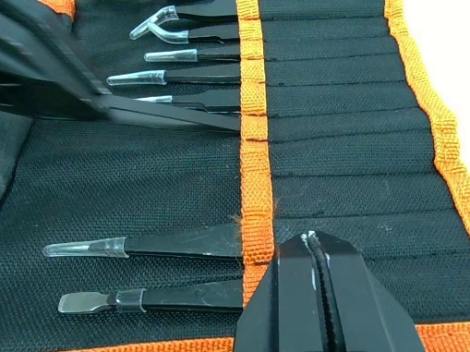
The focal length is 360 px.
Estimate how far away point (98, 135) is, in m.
0.140
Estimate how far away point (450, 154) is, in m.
0.129
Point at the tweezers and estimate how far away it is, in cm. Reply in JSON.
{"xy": [228, 53], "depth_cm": 16.1}
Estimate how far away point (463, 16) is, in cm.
17.1
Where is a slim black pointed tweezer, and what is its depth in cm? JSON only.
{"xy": [213, 242], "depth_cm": 11.3}
